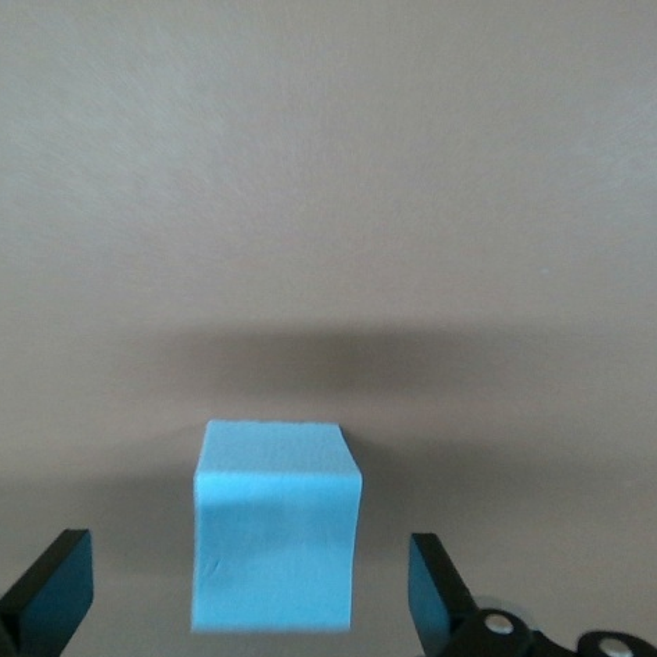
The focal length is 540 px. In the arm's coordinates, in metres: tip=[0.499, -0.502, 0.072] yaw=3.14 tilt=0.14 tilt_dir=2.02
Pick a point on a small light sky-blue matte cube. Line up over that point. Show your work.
Small light sky-blue matte cube: pixel (277, 485)
Going straight down, the gripper lands at: (252, 504)
Gap right in the picture ≈ 0.009 m
Gap up in the picture ≈ 0.007 m
Picture right, in the arm's axes = (cos(yaw), sin(yaw)) = (cos(3.14), sin(3.14)) = (-1.000, 0.002)
Picture up, in the arm's axes = (-sin(yaw), cos(yaw)) = (-0.002, -1.000)
Move = gap right × picture right + gap up × picture up = 0.009 × (-1.000, 0.002) + 0.007 × (-0.002, -1.000) = (-0.009, -0.007) m
Target = tip + move = (0.499, -0.502) + (-0.009, -0.007) = (0.490, -0.509) m
Length of the move = √((-0.009)² + (-0.007)²) = 0.011 m
Lined up already (within 0.02 m)? 0.011 < 0.02, so yes
